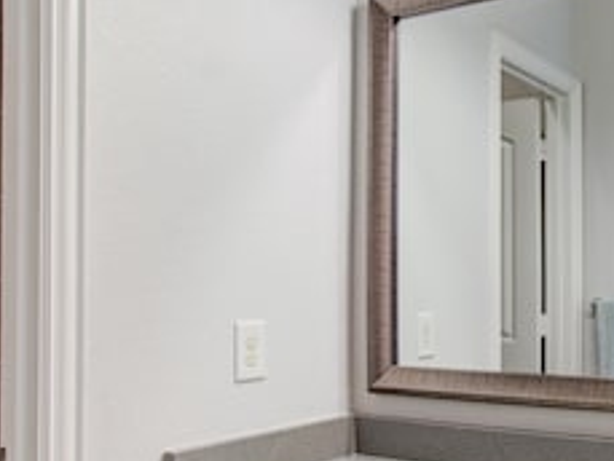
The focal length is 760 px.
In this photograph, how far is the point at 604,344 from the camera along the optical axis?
4.80 ft

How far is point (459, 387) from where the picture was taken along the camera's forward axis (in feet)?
5.47

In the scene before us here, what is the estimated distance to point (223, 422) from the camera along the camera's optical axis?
1.59 metres

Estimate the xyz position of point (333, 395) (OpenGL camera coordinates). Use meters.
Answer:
(0.07, -0.39, -1.83)

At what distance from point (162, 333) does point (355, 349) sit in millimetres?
531

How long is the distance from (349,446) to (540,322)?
0.56m

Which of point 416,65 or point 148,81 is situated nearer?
point 148,81

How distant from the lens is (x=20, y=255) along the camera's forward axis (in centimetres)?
139

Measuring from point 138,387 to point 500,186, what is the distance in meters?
0.85

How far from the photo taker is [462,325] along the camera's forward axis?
170 centimetres

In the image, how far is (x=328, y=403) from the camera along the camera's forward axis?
1817 millimetres

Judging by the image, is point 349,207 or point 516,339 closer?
point 516,339

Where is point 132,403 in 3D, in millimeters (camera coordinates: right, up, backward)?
(-287, -309, -1452)

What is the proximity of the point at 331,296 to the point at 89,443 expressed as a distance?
646mm

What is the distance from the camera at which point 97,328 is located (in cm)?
141

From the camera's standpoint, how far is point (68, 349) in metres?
1.36

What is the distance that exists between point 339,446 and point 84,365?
2.17ft

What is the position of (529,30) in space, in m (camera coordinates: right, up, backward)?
(0.49, 0.44, -1.65)

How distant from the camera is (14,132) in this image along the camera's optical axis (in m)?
1.42

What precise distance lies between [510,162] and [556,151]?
11cm
